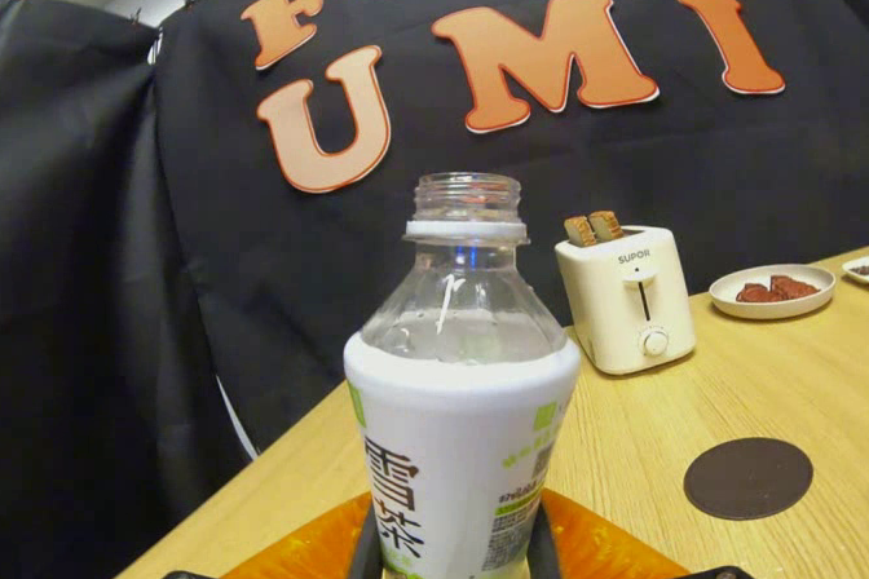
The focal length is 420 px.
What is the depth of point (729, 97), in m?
0.522
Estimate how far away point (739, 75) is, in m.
0.503
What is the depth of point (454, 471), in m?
0.086
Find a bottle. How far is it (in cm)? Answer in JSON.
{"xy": [459, 459], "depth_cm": 8.5}
